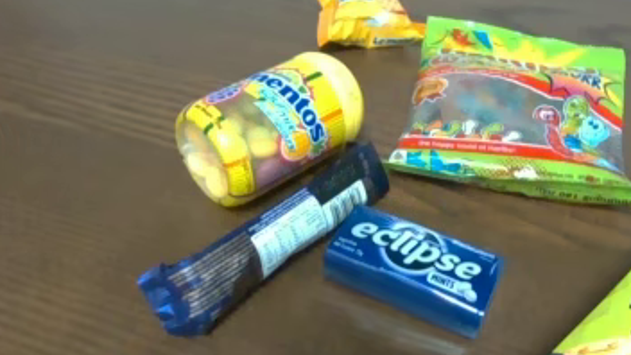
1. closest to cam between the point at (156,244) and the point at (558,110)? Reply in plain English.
The point at (156,244) is closest.
